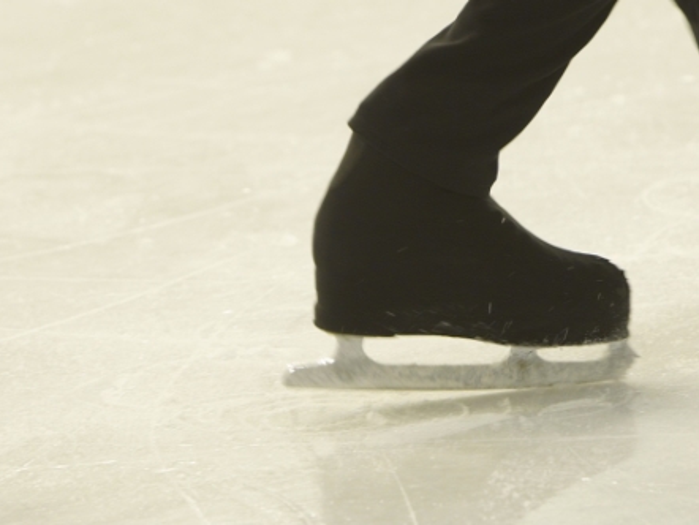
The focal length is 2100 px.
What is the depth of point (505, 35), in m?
1.67
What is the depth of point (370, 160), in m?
1.75
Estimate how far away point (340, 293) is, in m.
1.79
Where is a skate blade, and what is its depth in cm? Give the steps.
Pixel: (457, 377)
Edges: (283, 377), (631, 364)
Apparent span = sqrt((631 - 283)^2 + (377 - 364)^2) = 348 px
True span: about 30.6 cm
Depth = focal length * true span / apparent span = 2100 * 30.6 / 348 = 184.7 cm
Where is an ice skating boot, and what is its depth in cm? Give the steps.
Pixel: (453, 275)
Edges: (317, 228), (627, 336)
Apparent span = sqrt((627 - 317)^2 + (336 - 228)^2) = 328 px
True span: about 27.9 cm
Depth = focal length * true span / apparent span = 2100 * 27.9 / 328 = 178.6 cm
